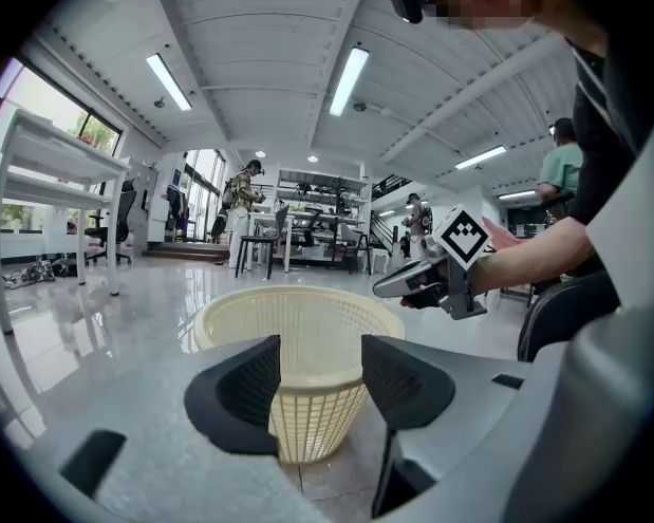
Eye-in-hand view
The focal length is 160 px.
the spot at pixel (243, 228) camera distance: 202 centimeters
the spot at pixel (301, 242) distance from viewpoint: 246 centimeters
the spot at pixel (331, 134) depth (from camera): 300 centimeters
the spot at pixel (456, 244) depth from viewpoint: 18 centimeters
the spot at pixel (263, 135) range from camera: 299 centimeters
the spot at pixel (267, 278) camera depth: 162 centimeters
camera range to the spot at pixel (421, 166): 375 centimeters
